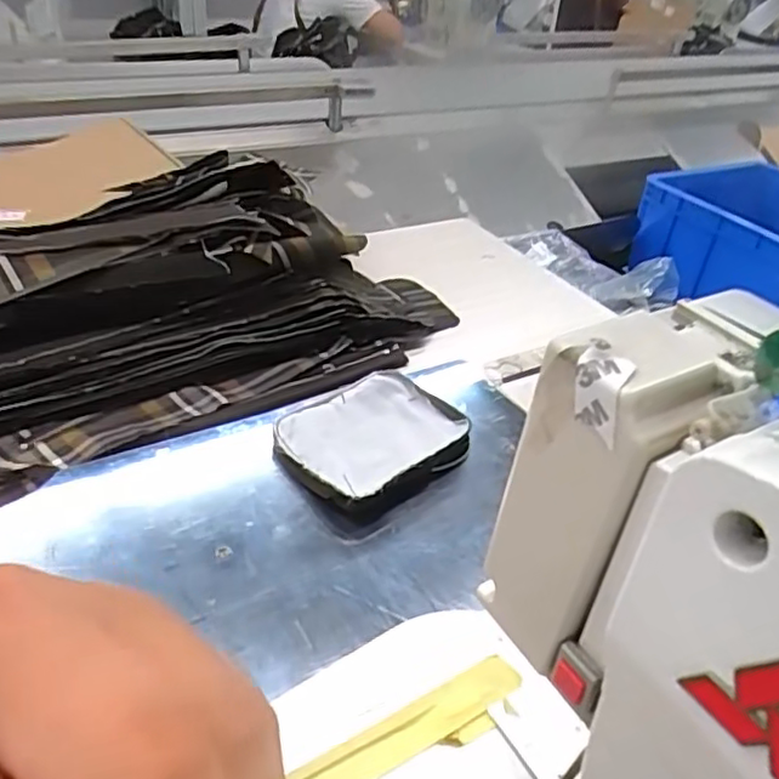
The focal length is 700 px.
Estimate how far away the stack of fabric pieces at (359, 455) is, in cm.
54.8
